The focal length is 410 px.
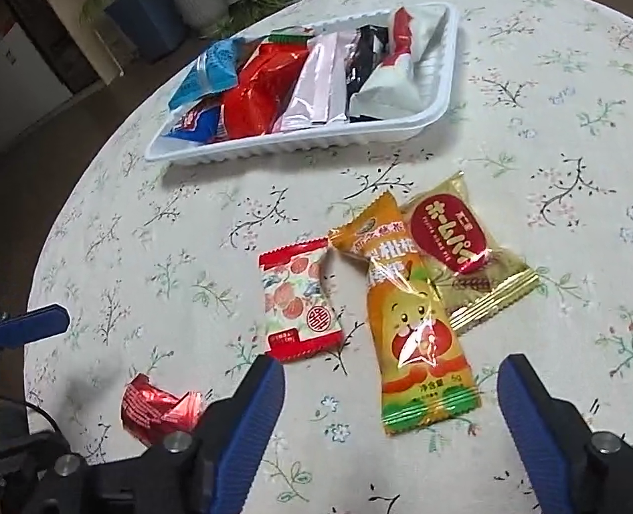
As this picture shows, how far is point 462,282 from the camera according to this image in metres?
0.18

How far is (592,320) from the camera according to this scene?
0.15m

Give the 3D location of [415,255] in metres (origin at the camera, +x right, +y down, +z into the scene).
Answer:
(0.048, -0.001, 0.197)

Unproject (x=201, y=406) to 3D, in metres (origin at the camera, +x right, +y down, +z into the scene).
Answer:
(-0.064, 0.079, 0.206)

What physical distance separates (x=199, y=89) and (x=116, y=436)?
0.28 meters

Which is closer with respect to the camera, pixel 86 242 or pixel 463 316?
pixel 463 316

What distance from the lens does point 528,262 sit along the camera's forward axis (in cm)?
18.4

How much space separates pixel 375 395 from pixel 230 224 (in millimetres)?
165

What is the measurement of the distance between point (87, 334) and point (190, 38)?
257.9 cm

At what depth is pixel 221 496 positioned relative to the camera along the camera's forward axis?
0.07 m

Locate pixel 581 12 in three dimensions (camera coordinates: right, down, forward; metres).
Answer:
(0.248, -0.246, 0.288)

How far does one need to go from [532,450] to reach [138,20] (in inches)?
108.75

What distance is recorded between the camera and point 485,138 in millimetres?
244

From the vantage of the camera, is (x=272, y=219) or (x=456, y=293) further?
(x=272, y=219)

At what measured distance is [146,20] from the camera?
2.06 meters

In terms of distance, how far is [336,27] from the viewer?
1.238 ft

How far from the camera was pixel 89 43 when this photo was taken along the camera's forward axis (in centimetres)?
241.3

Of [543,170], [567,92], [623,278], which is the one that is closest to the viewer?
[623,278]

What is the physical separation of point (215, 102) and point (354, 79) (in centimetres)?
13.3

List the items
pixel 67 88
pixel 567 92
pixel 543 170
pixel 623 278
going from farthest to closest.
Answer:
pixel 67 88 > pixel 567 92 > pixel 543 170 > pixel 623 278

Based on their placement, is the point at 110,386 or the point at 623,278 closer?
the point at 623,278

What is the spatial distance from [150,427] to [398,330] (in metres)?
0.14

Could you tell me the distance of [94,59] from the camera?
8.222ft
